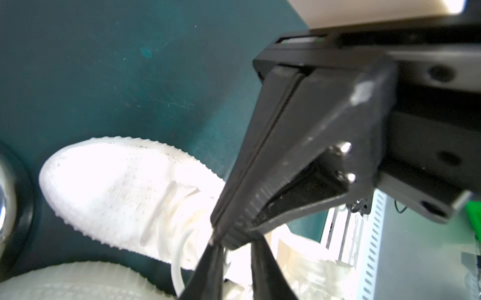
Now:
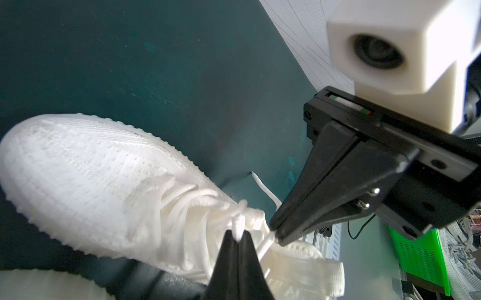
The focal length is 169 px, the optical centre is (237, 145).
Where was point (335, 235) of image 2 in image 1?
[376, 212]
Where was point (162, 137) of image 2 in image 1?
[168, 142]
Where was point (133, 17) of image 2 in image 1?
[126, 25]
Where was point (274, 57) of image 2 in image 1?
[290, 15]
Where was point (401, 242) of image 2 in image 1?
[478, 213]
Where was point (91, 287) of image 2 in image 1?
[127, 272]
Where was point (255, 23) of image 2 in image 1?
out of view
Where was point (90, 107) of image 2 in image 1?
[104, 127]
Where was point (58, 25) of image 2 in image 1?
[65, 58]
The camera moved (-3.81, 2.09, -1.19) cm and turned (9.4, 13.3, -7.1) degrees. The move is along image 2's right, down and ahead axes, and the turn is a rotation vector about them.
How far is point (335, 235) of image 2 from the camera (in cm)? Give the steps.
Same point in image 1: (376, 212)
Lens distortion: small, but non-square pixels can throw off triangulation
Depth by eye ~ 35.1 cm
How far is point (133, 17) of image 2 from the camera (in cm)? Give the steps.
Same point in image 1: (126, 25)
Lens distortion: small, but non-square pixels can throw off triangulation
Depth by eye ~ 19.6 cm
